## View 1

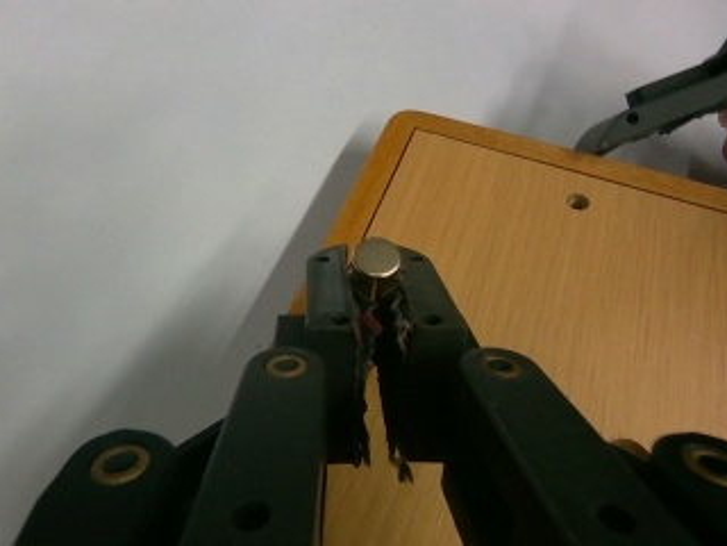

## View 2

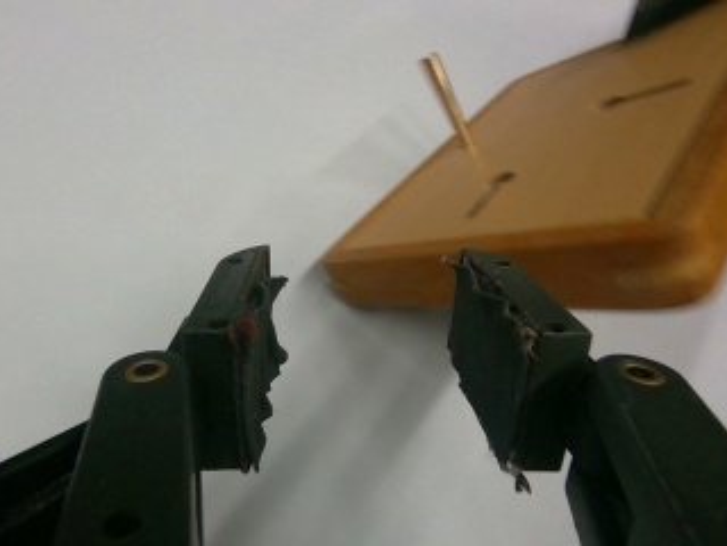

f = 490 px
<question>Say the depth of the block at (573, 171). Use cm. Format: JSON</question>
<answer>{"result_cm": 14.6}</answer>
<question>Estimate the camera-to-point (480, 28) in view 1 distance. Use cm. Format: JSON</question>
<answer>{"result_cm": 23.2}</answer>
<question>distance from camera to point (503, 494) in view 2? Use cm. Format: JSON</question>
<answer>{"result_cm": 16.2}</answer>
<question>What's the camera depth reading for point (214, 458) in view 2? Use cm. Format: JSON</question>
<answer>{"result_cm": 7.8}</answer>
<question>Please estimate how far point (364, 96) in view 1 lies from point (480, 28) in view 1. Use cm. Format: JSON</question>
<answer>{"result_cm": 8.6}</answer>
